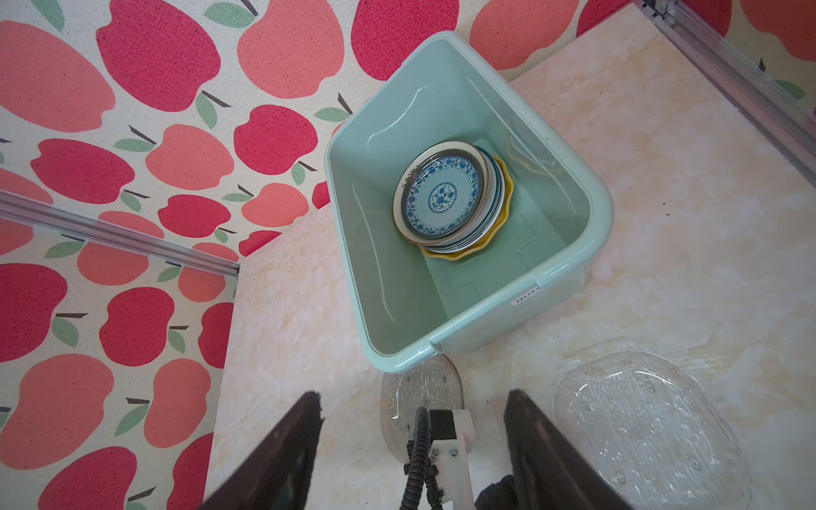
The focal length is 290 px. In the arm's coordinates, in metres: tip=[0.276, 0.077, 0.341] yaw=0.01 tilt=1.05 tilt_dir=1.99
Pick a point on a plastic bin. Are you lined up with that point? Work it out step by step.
Plastic bin: at (570, 269)
Spot straight below the gripper: (565, 394)
Gap right in the picture ≈ 0.047 m
Gap up in the picture ≈ 0.079 m
Picture right, in the arm's axes = (cos(yaw), sin(yaw)) = (cos(0.01), sin(0.01)) = (1.000, 0.010)
Picture up, in the arm's axes = (-sin(yaw), cos(yaw)) = (-0.010, 1.000)
Move = gap right × picture right + gap up × picture up = 0.047 × (1.000, 0.010) + 0.079 × (-0.010, 1.000) = (0.046, 0.079) m
New position = tip + move = (0.276, 0.077) + (0.046, 0.079) = (0.322, 0.156) m
Length of the move = √(0.046² + 0.079²) = 0.091 m
Lined up (within 0.02 m)? 0.091 ≥ 0.02, so no
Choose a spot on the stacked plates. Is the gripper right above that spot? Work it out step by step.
Stacked plates: at (441, 199)
Spot straight below the gripper: (565, 394)
Gap right in the picture ≈ -0.123 m
Gap up in the picture ≈ 0.276 m
Picture right, in the arm's axes = (cos(yaw), sin(yaw)) = (cos(0.01), sin(0.01)) = (1.000, 0.010)
Picture up, in the arm's axes = (-sin(yaw), cos(yaw)) = (-0.010, 1.000)
Move = gap right × picture right + gap up × picture up = -0.123 × (1.000, 0.010) + 0.276 × (-0.010, 1.000) = (-0.126, 0.275) m
New position = tip + move = (0.276, 0.077) + (-0.126, 0.275) = (0.150, 0.352) m
Length of the move = √((-0.126)² + 0.275²) = 0.302 m
Lined up (within 0.02 m)? 0.302 ≥ 0.02, so no
